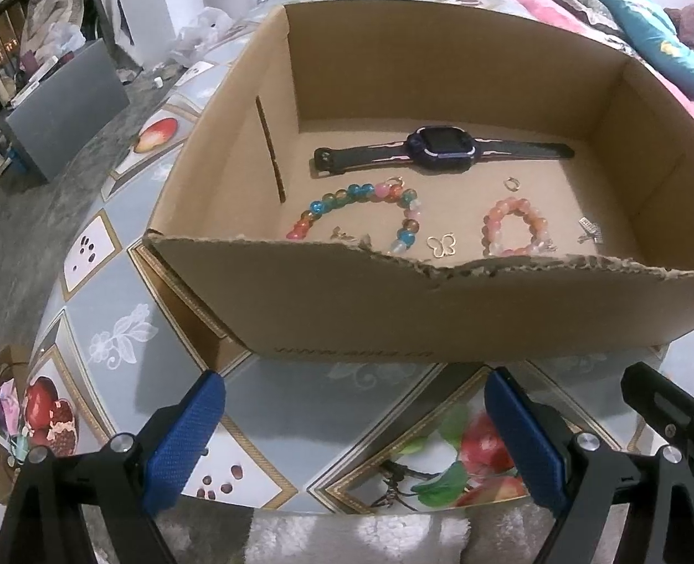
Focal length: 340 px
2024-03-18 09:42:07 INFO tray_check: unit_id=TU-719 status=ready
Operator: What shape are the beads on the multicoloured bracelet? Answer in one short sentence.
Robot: The beads are round.
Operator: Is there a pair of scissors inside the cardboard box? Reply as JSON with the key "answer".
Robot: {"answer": "no"}
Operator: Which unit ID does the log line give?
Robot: TU-719
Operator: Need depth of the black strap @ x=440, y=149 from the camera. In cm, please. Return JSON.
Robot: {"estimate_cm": 23.3}
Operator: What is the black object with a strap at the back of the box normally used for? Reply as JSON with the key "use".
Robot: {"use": "telling the time on the wrist"}
